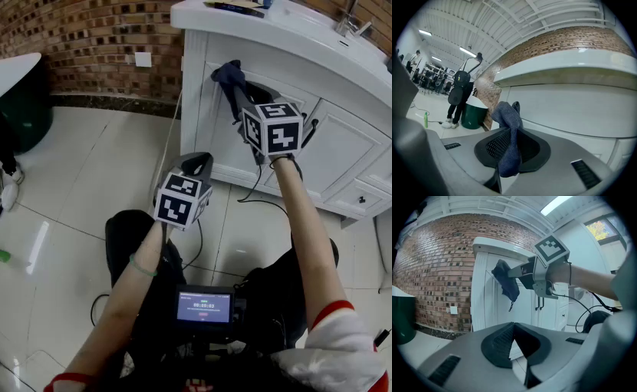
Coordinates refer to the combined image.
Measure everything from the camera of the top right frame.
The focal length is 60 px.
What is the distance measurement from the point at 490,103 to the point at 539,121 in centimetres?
137.5

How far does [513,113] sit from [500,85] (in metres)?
0.15

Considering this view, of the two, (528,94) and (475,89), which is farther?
(475,89)

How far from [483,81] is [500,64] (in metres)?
1.24

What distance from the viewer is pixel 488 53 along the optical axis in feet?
6.77

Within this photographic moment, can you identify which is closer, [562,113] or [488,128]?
[562,113]

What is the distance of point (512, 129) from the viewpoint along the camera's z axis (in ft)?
0.32

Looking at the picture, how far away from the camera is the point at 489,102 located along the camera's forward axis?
1.37 meters

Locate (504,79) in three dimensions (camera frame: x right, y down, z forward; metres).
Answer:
(-0.031, -0.055, 0.173)

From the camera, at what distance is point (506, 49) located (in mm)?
1815

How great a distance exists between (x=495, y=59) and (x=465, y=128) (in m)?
2.82

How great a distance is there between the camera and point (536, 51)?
2.773 feet

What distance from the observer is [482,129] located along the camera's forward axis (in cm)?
114.3

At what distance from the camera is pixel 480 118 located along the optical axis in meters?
1.10

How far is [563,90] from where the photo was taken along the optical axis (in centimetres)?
9.8

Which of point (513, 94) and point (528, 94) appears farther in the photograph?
point (513, 94)

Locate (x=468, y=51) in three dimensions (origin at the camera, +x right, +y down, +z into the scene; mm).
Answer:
(-2089, -2061, 1785)

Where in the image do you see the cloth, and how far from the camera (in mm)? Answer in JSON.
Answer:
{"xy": [508, 125], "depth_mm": 102}
